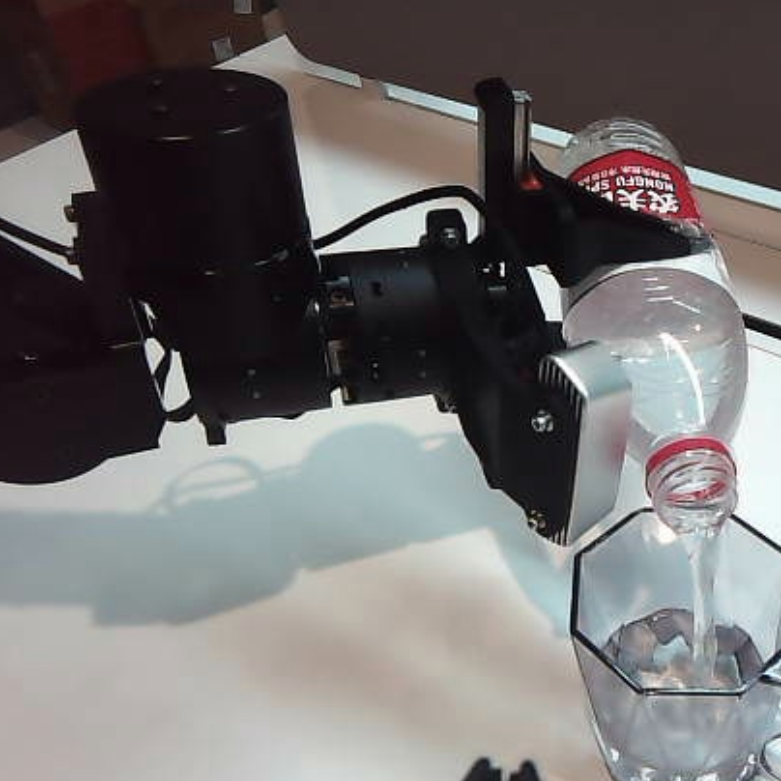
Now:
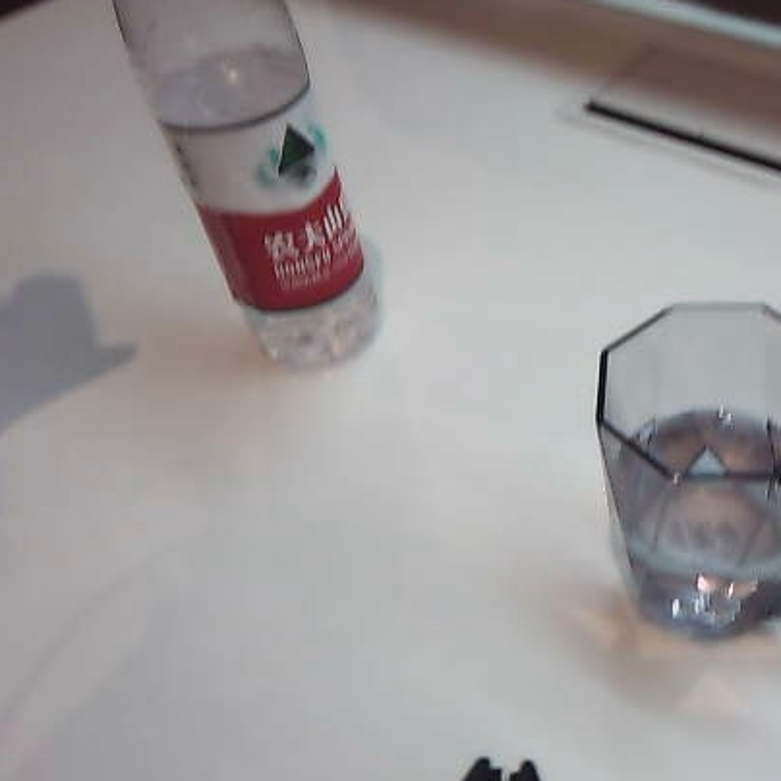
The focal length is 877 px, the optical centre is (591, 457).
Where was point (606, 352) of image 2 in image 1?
[578, 555]
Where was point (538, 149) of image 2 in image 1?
hidden
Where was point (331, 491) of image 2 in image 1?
[324, 652]
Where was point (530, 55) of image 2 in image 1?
hidden
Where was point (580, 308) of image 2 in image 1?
hidden
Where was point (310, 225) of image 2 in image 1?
hidden
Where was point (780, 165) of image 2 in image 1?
[749, 314]
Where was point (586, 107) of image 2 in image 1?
hidden
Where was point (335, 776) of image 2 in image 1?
out of view
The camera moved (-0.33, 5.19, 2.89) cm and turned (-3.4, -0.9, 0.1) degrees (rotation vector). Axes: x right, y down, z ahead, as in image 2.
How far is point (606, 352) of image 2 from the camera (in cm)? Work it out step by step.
Match in image 1: (578, 555)
Lens distortion: small
Corrected for the turn = (578, 555) rotated by (3.4, 0.9, -0.1) degrees = (592, 503)
Parallax in y = 503 − 352 = 151 px
Pixels from centre = 503 − 457 = 46 px
Depth = (focal length × move down − pixels from centre × move ahead) ÷ parallax = (877 × 5.19 − 46 × 2.89) ÷ 151 = (4551.63 − 132.94) ÷ 151 = 4418.69 ÷ 151 = 29.3 cm
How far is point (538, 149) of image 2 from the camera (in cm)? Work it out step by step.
Match in image 1: hidden, so can't triangulate
Estimated depth ≈ 56.8 cm
